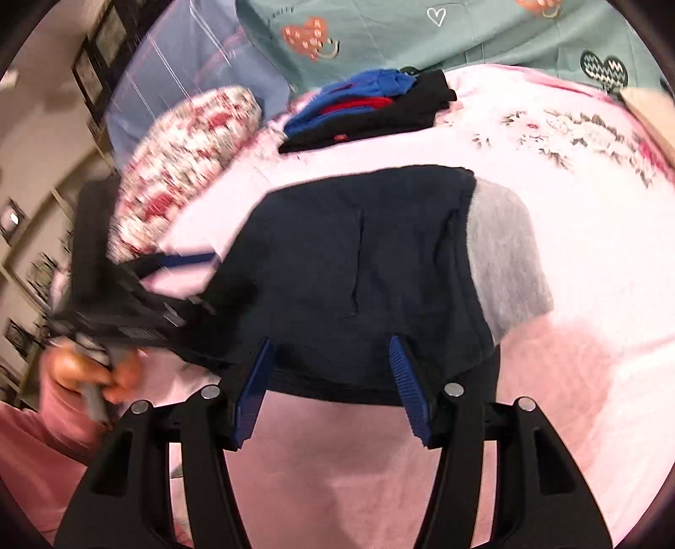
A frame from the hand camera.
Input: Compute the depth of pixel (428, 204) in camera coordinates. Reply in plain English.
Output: Approximately 5.5 inches.
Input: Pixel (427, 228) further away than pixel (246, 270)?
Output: No.
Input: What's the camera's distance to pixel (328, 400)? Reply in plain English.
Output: Maybe 5.5 inches.
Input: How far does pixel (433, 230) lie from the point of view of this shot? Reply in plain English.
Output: 5.2 inches, roughly.
